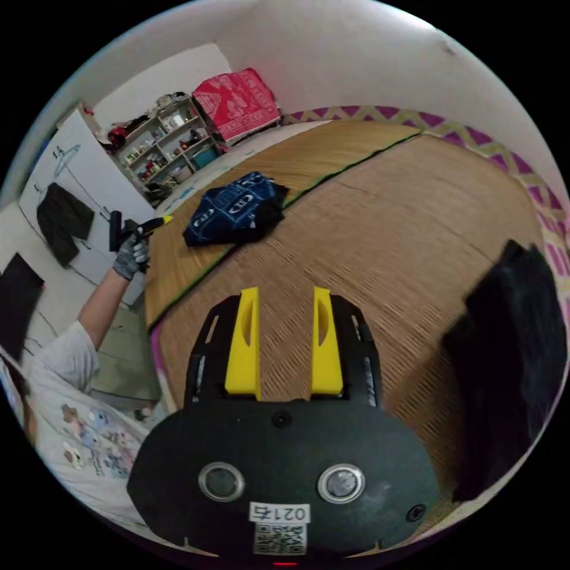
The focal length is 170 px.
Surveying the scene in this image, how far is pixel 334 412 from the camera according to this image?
0.045 metres

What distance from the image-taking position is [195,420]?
0.042 m

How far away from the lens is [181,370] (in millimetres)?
251

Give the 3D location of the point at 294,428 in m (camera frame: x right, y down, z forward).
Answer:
(0.003, 0.043, 0.041)

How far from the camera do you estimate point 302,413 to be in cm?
4.6

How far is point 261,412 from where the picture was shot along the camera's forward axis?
0.046 metres

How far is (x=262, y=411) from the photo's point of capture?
4.6cm

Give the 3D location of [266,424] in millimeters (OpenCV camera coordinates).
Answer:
(-6, 42, 43)

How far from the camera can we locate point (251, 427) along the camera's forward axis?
0.042 m

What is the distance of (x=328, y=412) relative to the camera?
0.148 feet

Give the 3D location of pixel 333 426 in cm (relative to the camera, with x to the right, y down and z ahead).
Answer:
(1.5, 4.3, 4.1)

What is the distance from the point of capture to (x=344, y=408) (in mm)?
46
